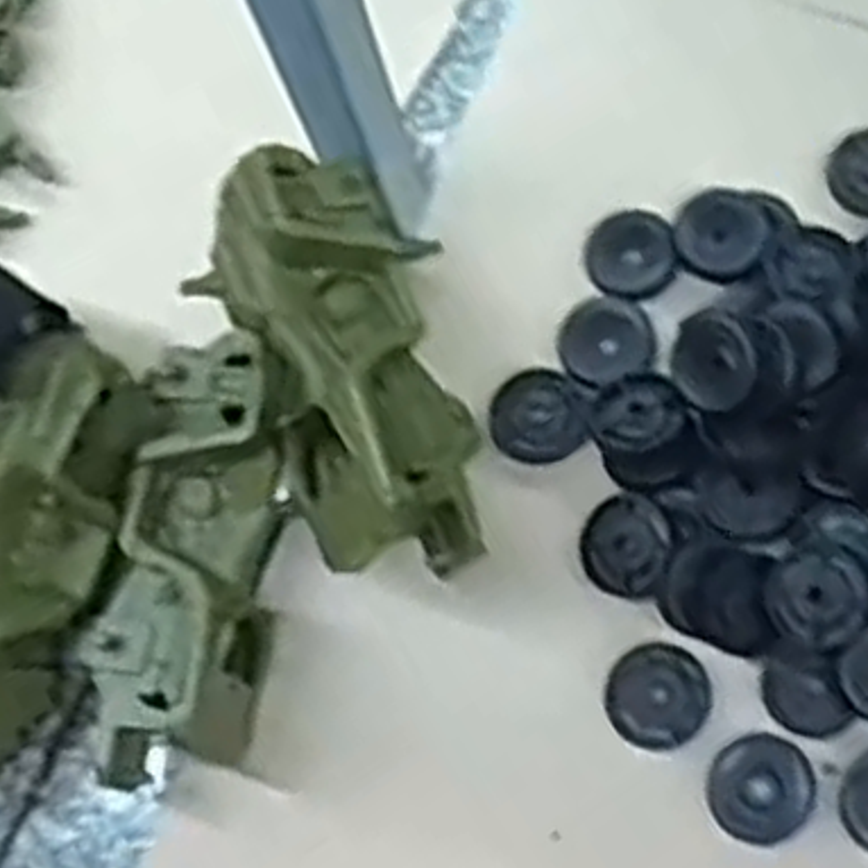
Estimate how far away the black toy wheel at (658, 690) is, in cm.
63.9
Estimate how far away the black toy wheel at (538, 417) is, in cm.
67.9
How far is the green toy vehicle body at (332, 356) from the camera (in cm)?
60.2
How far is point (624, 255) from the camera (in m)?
0.70
